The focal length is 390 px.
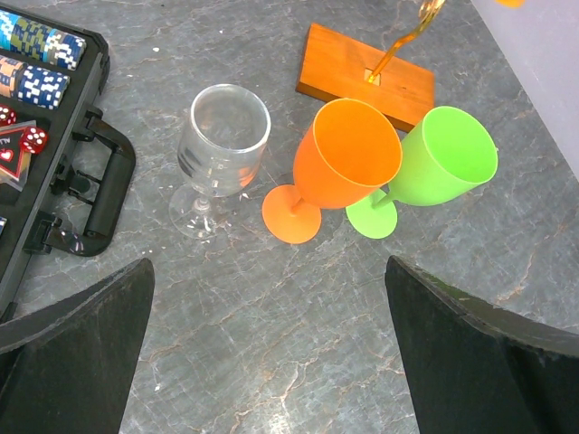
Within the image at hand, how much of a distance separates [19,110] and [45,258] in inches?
5.52

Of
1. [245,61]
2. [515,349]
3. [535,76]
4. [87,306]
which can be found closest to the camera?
[515,349]

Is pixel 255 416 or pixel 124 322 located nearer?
pixel 124 322

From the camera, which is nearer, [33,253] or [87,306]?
[87,306]

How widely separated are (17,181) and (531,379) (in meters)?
0.39

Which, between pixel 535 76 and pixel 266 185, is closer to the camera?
pixel 266 185

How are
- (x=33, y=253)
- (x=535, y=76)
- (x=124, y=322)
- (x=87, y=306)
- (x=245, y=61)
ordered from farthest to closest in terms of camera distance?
1. (x=535, y=76)
2. (x=245, y=61)
3. (x=33, y=253)
4. (x=124, y=322)
5. (x=87, y=306)

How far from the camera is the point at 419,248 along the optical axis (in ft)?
1.69

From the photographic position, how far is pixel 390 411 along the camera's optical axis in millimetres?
423

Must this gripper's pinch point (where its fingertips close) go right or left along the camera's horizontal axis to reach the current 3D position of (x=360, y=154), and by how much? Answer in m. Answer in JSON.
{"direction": "right", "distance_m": 0.074}

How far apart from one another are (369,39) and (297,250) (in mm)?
392

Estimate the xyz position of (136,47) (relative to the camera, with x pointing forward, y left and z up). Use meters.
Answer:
(0.483, 0.193, 0.213)

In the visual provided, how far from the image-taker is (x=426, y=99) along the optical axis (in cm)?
59.5

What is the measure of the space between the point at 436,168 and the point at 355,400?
25.3cm

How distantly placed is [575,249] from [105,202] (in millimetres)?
673

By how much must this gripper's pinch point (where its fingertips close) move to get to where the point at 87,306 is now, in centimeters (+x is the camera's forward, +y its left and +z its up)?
(-5.5, 4.3, -0.3)

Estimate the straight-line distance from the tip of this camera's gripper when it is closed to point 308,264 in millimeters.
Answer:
308

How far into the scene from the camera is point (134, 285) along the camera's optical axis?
12.3cm

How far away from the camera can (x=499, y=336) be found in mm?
77

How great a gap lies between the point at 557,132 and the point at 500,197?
223 millimetres

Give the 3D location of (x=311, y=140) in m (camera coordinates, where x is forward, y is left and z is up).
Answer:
(0.314, -0.017, 0.061)

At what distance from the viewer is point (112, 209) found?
0.38m

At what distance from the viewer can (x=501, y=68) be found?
730 millimetres

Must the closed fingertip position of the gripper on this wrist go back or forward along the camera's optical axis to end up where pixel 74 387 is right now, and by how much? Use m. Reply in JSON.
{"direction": "back", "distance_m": 0.063}

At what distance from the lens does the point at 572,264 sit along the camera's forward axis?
600 millimetres

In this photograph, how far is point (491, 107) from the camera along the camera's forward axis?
676 mm

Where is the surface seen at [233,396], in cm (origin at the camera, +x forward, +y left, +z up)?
(37.6, 5.4, -17.4)
